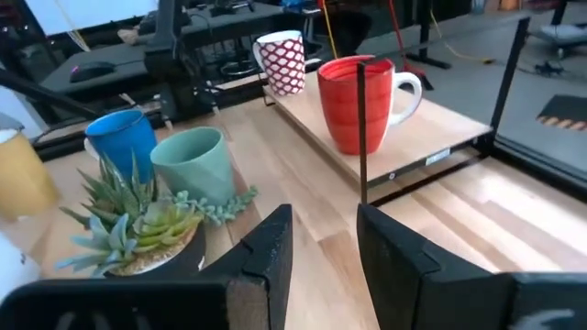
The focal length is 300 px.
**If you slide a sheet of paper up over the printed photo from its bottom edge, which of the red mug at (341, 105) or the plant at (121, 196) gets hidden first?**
the plant

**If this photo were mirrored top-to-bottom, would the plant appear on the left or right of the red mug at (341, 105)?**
left

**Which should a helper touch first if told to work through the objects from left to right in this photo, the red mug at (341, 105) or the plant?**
the plant

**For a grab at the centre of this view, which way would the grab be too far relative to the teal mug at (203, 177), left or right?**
right

